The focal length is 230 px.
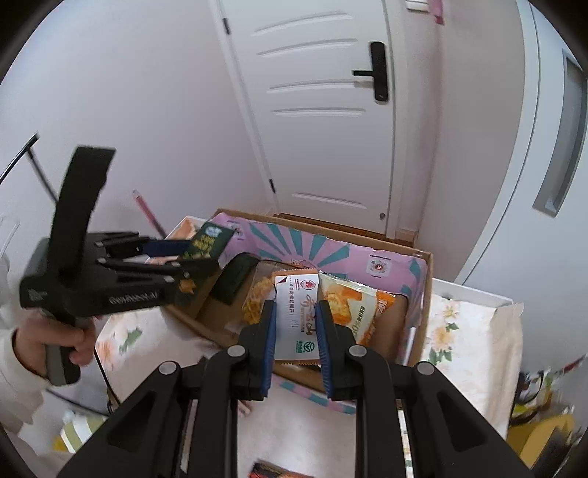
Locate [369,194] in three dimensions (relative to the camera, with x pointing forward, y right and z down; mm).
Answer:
(1173, 413, -314)

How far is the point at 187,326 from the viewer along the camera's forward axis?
0.778ft

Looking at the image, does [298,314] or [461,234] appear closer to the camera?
[298,314]

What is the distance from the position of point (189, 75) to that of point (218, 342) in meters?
1.094

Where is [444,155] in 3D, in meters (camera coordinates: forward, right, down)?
(0.552, 0.476, -0.305)

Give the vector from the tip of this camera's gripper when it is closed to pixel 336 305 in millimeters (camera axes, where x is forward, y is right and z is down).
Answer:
(119, 46, 25)

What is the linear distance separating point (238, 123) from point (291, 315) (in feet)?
4.127

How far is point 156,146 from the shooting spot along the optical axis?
72.6 cm

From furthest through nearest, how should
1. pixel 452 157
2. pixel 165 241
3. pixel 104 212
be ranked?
pixel 104 212
pixel 452 157
pixel 165 241

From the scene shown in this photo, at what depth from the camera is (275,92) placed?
920mm

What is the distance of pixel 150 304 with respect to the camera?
0.123m

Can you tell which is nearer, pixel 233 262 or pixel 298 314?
pixel 298 314

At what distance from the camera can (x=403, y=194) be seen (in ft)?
3.484

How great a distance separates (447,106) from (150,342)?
94.3 centimetres

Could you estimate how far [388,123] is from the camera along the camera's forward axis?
81.1 cm

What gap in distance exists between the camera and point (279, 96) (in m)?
0.929

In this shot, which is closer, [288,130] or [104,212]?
[104,212]

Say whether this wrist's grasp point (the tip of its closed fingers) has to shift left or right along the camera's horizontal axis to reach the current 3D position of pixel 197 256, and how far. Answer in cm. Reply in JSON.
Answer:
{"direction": "left", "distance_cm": 10.0}

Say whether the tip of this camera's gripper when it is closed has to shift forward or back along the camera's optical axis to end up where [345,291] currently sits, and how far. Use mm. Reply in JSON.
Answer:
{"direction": "forward", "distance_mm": 137}

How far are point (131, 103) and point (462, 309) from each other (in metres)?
1.122

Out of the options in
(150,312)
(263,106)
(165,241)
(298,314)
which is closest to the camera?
(298,314)

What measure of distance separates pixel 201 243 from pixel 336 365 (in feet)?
0.643

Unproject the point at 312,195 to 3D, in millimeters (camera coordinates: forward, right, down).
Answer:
(1370, 110, -350)

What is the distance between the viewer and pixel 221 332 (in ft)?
0.988

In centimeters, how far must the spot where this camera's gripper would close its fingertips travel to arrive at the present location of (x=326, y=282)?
15.4

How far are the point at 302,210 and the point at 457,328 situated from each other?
134.1 cm

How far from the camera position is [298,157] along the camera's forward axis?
3.911ft
